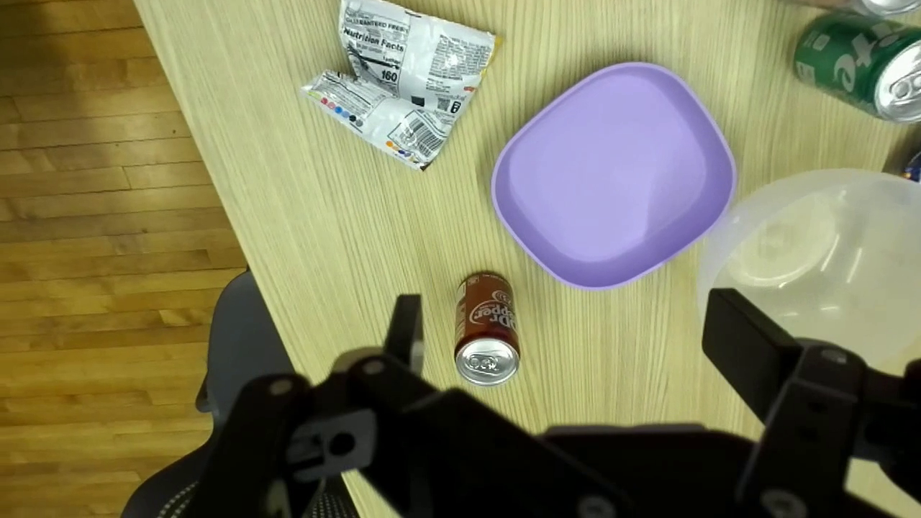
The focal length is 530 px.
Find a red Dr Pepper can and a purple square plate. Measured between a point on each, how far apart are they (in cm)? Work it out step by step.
Red Dr Pepper can: at (487, 328), depth: about 44.2 cm
Purple square plate: at (614, 177), depth: about 46.7 cm
Offset in the image plane: about 17.4 cm
Depth offset = 46.7 - 44.2 = 2.5 cm
Straight-line distance = sqrt(offset in the image plane^2 + depth offset^2) = sqrt(17.4^2 + 2.5^2) = 17.6 cm
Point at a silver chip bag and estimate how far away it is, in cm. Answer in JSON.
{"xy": [409, 79], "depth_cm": 40.5}
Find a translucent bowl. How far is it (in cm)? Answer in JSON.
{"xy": [813, 266], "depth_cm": 51.4}
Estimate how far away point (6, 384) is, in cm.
159.3
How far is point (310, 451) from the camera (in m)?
0.10
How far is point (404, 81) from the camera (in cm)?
40.4
